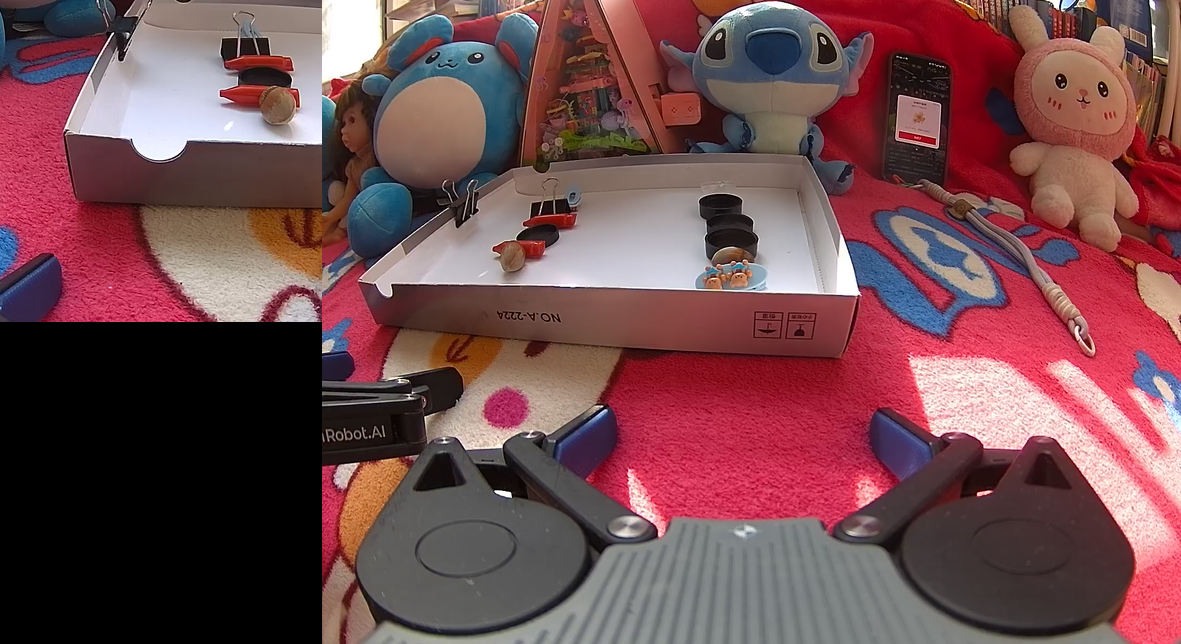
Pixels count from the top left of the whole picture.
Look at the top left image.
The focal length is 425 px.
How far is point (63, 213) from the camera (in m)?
0.175
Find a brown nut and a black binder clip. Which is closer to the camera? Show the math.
Brown nut: pixel (278, 105), depth: about 21.8 cm
Black binder clip: pixel (245, 45), depth: about 28.5 cm
Depths: 21.8 < 28.5
Answer: brown nut
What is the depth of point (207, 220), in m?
0.173
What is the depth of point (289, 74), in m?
0.283
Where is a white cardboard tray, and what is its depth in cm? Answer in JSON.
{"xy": [318, 183], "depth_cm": 16.8}
